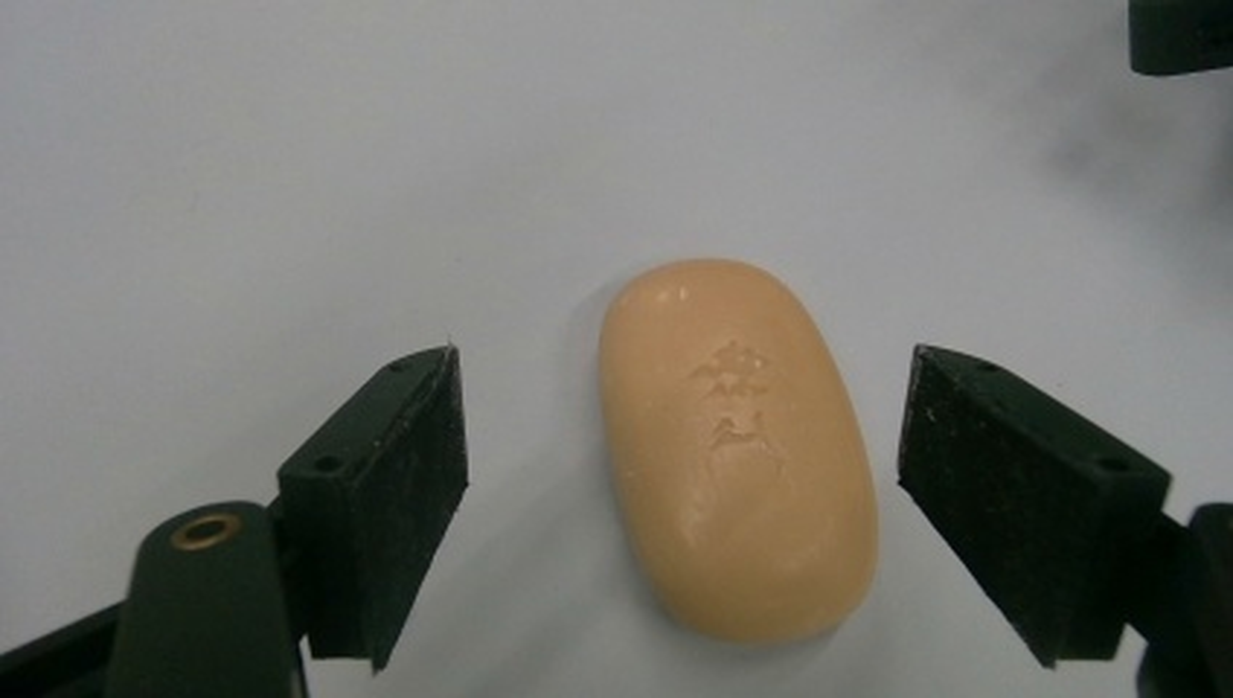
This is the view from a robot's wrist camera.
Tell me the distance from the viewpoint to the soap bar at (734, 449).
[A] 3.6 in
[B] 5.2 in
B
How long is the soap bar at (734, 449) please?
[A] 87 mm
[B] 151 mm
A
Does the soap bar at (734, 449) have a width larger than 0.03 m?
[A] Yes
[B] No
A
